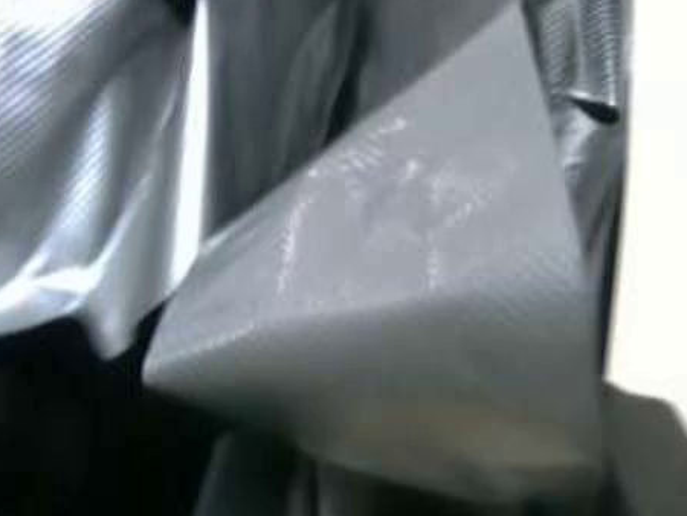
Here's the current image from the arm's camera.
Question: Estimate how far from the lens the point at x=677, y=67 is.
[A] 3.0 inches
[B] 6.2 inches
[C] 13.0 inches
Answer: [C]

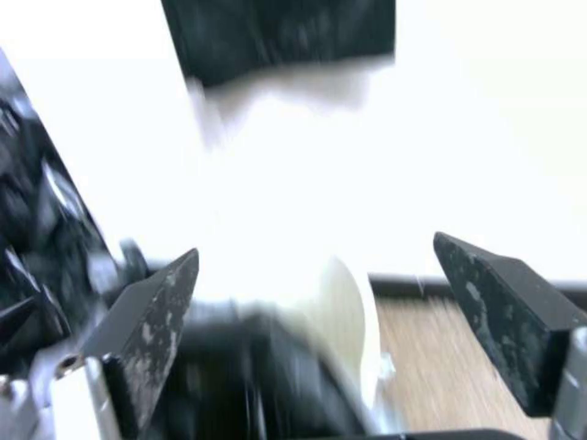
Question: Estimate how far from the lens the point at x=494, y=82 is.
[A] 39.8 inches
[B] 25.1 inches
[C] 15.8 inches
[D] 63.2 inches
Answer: [C]

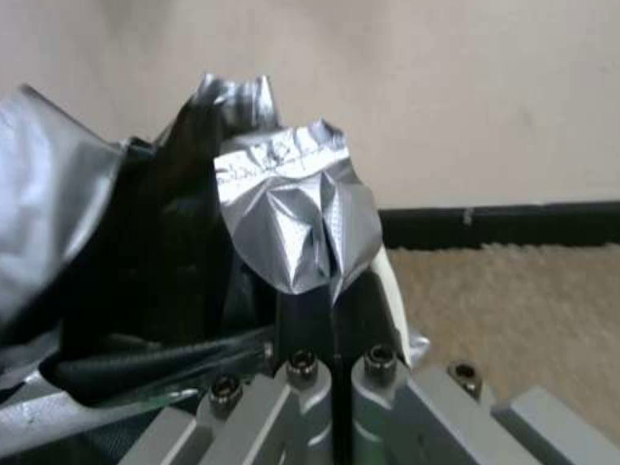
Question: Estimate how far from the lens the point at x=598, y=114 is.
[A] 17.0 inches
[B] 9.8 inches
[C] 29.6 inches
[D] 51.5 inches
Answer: [A]

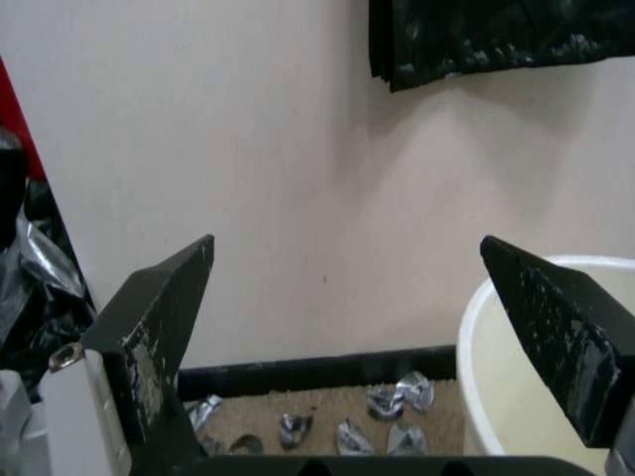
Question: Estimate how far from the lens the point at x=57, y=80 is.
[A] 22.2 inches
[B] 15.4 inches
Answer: [B]

